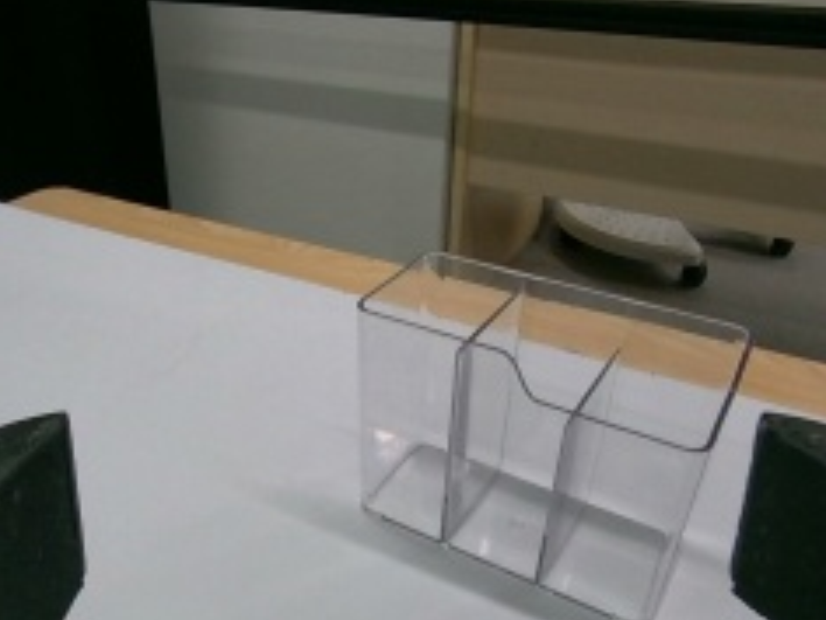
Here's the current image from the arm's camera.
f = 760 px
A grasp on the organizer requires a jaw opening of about 0.12 m.
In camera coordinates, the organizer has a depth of 0.26 m.
